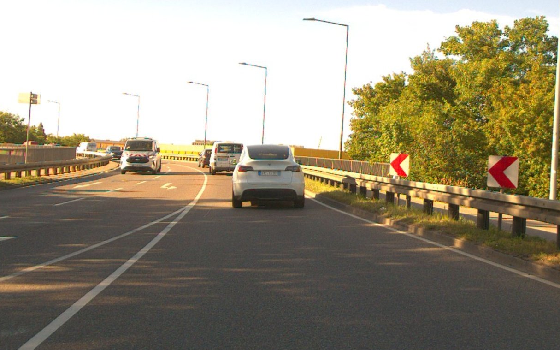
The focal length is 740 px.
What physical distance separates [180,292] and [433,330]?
9.45ft

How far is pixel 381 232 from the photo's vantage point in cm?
1424

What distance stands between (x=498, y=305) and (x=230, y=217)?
10317 millimetres

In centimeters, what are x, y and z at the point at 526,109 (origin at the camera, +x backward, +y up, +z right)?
(-2747, 232, 915)

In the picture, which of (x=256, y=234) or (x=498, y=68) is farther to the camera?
(x=498, y=68)

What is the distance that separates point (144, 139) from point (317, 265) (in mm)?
35618

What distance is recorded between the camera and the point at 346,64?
141ft

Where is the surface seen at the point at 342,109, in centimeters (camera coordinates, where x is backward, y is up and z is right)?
(-4280, 360, 361)

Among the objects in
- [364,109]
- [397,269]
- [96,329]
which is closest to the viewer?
[96,329]

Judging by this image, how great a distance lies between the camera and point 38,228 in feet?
48.1

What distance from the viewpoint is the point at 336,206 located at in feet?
67.2

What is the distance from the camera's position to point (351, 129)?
41950 millimetres

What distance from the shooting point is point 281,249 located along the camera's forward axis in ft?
38.0

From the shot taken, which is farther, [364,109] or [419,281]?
[364,109]

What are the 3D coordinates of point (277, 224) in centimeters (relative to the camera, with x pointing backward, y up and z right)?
(-1557, -97, -5)

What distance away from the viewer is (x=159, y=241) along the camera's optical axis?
1263 centimetres

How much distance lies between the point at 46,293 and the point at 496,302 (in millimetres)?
4781

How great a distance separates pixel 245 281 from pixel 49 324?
2.73 meters

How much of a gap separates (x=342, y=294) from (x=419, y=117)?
21794 mm

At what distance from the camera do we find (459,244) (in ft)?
39.9

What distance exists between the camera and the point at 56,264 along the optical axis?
10033mm

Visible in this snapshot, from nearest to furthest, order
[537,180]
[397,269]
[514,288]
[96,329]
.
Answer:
[96,329]
[514,288]
[397,269]
[537,180]

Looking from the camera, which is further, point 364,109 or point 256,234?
point 364,109
